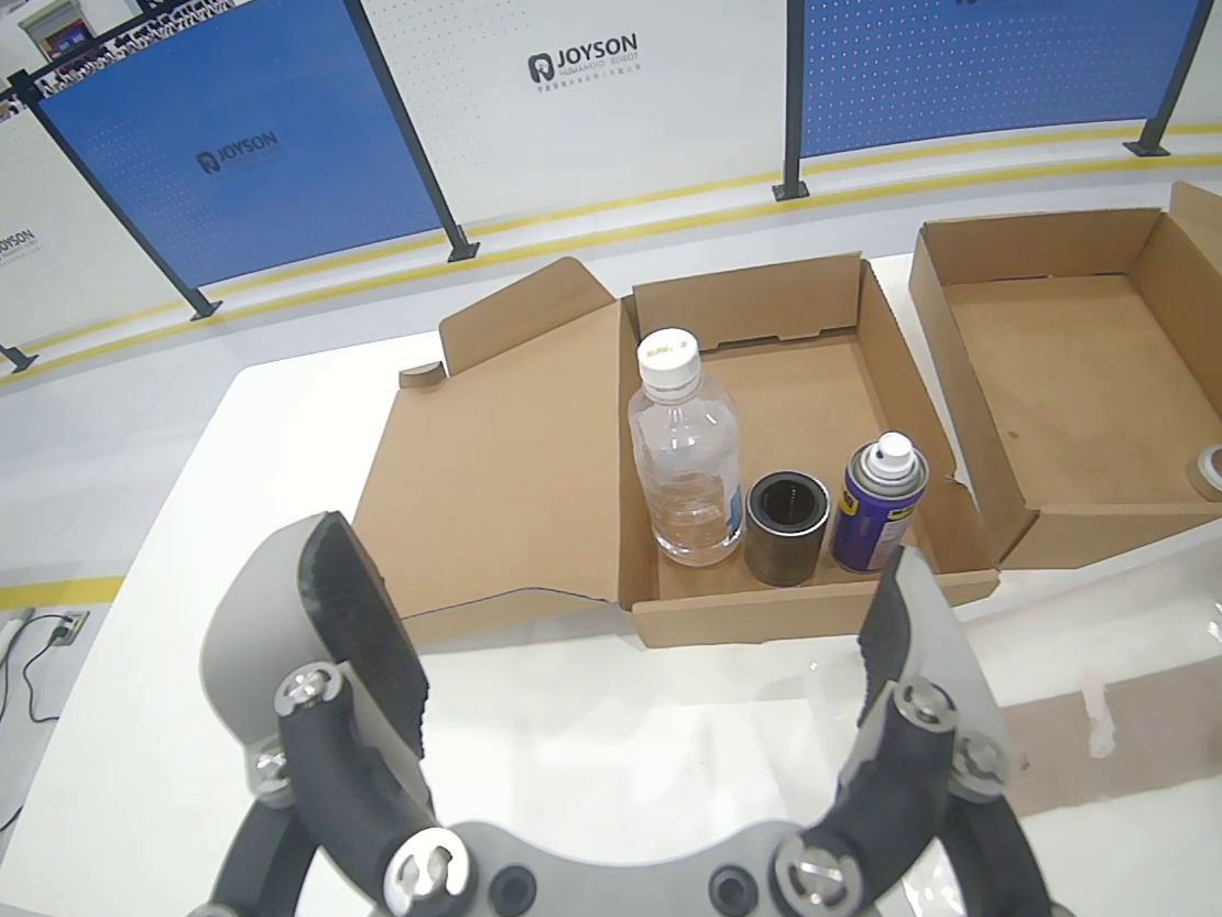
distance camera the short black tube
Tell me briefly.
Somewhere near 0.316 m.
distance camera the blue spray can
Tell me briefly.
Somewhere near 0.295 m.
To grasp the blue spray can, what opening width is needed? Tell me briefly.
That'd be about 0.043 m.
Give me the direct distance from the blue spray can at pixel (x=881, y=504) to the short black tube at pixel (x=787, y=526). Tell me briefly.
Around 0.053 m, point to point.
